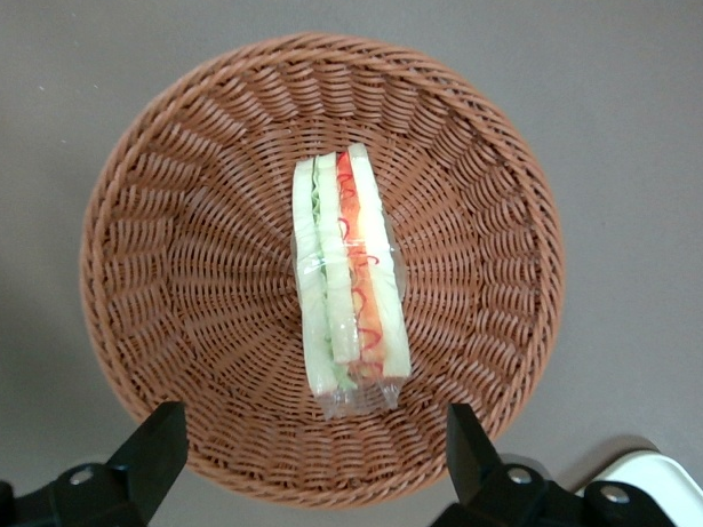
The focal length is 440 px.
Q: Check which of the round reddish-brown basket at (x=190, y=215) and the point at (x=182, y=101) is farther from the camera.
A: round reddish-brown basket at (x=190, y=215)
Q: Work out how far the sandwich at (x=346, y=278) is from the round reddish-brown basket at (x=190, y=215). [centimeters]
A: 14.2
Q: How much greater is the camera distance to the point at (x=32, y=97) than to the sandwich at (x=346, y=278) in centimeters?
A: 8.0
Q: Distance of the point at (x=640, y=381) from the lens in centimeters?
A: 34.0
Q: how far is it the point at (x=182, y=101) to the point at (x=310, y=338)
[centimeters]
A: 15.1
